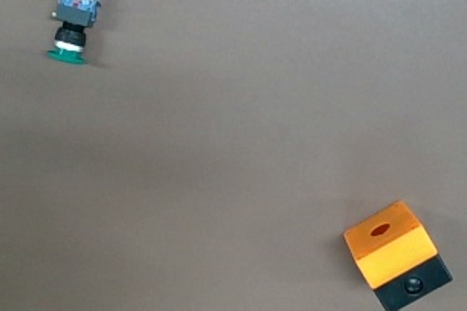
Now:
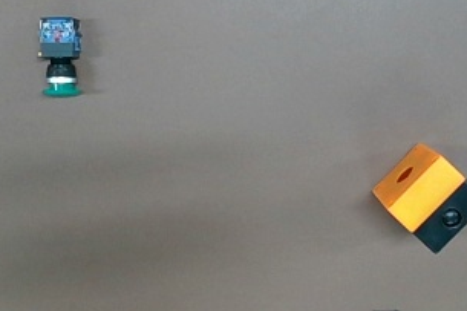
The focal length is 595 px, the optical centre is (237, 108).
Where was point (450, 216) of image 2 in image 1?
[413, 283]
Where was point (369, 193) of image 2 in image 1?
[340, 236]
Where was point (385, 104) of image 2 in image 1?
[379, 155]
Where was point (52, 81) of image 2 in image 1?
[59, 46]
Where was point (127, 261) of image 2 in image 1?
[87, 238]
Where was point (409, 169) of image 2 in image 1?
[385, 225]
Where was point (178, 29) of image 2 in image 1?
[199, 27]
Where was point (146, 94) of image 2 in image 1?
[149, 81]
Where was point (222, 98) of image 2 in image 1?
[224, 106]
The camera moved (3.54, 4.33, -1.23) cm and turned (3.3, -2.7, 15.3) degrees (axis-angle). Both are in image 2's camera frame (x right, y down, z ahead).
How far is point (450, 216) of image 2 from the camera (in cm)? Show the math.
Match in image 1: (413, 283)
Lens distortion: small
Corrected for the turn = (413, 283) rotated by (-3.3, 2.7, -15.3) degrees = (493, 265)
Parallax in y = 265 - 216 = 49 px
Pixels from centre = 265 - 108 = 157 px
Depth = (focal length × move down - pixels from centre × move ahead) / parallax = (595 × 4.33 - 157 × (-1.23)) / 49 = (2576.35 - (-193.11)) / 49 = 2769.46 / 49 = 56.5 cm
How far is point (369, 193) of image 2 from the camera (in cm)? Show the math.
Match in image 1: (340, 236)
Lens distortion: small
Corrected for the turn = (340, 236) rotated by (-3.3, 2.7, -15.3) degrees = (406, 237)
Parallax in y = 237 - 193 = 44 px
Pixels from centre = 237 - 108 = 129 px
Depth = (focal length × move down - pixels from centre × move ahead) / parallax = (595 × 4.33 - 129 × (-1.23)) / 44 = (2576.35 - (-158.67)) / 44 = 2735.02 / 44 = 62.2 cm
